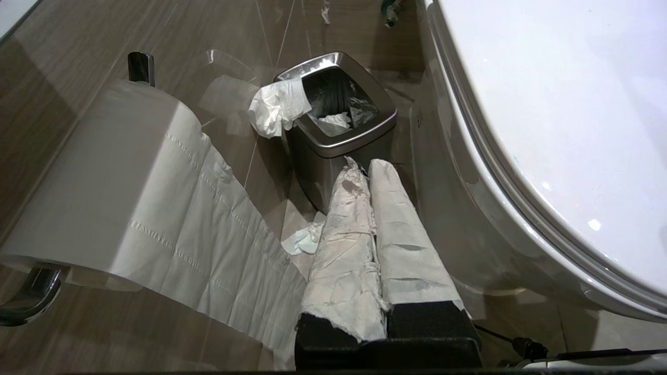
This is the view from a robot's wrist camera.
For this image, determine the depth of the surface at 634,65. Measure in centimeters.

40.3 cm

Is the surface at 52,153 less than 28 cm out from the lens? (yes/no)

Yes

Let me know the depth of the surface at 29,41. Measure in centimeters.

19.2 cm

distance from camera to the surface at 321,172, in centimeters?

63.2 cm

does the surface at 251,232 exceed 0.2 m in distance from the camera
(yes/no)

Yes

